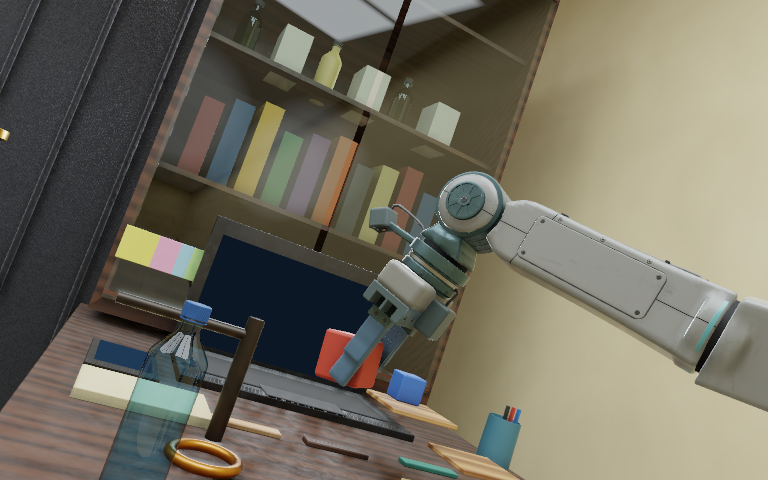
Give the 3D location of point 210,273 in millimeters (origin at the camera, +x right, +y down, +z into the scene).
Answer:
(-470, 91, 1613)

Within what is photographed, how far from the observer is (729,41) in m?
1.85

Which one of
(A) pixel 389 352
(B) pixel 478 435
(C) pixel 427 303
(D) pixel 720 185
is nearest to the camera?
(C) pixel 427 303

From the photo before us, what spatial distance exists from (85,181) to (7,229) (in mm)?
384

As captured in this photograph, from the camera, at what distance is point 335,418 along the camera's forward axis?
1370mm

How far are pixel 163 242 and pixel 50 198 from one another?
1444 mm

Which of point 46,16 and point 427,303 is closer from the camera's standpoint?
point 427,303

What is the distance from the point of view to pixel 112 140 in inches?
110.36

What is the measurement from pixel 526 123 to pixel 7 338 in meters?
2.54

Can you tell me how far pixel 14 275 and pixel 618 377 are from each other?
252.7 centimetres

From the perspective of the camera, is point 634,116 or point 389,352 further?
point 634,116

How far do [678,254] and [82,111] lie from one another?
8.364 feet

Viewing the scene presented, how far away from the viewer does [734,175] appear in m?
1.66

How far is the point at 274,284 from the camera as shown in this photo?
1.68 meters

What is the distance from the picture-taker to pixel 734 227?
1.60 metres

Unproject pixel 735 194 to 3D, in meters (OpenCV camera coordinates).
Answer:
(0.965, -0.125, 1.637)

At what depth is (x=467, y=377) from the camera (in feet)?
8.06

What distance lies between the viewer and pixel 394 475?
1102mm

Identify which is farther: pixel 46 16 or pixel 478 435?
pixel 46 16

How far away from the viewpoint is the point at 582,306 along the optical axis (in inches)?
21.52

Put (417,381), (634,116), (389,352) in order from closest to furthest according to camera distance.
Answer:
(389,352), (417,381), (634,116)

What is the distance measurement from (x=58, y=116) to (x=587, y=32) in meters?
2.39

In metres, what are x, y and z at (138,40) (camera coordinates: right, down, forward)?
(-1.168, -0.949, 2.835)
